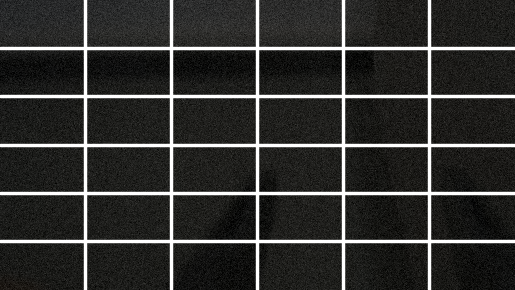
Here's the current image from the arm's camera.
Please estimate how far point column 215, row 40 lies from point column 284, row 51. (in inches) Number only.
3.4
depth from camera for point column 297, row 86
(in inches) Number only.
22.8
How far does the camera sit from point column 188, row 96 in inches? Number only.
23.2
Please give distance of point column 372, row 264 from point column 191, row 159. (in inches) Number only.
9.6
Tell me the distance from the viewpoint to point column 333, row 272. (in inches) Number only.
15.5
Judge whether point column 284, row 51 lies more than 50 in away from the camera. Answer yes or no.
no
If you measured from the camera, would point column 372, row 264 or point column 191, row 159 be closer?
point column 372, row 264
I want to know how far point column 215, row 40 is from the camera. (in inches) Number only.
22.1
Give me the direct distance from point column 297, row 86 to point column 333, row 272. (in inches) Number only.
10.9
